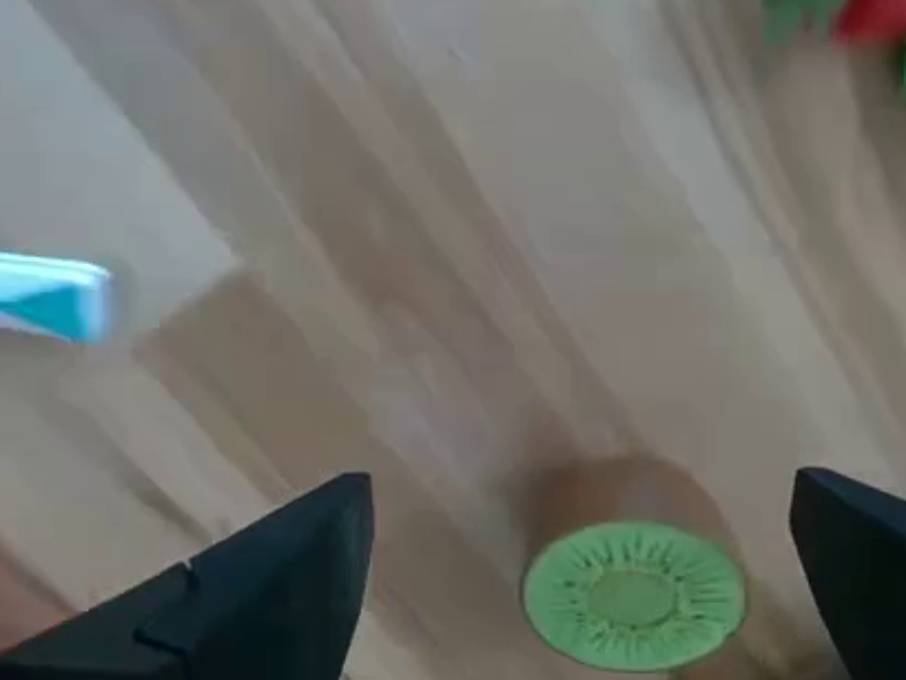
If the photo is flipped horizontally, on which side of the red strawberry seen at (900, 9) would the halved kiwi appear: right or left?
Answer:
right
Which side of the halved kiwi, right or left as the camera sees it, would you poke so that it slides closer to the red strawberry seen at (900, 9)?
Answer:
left
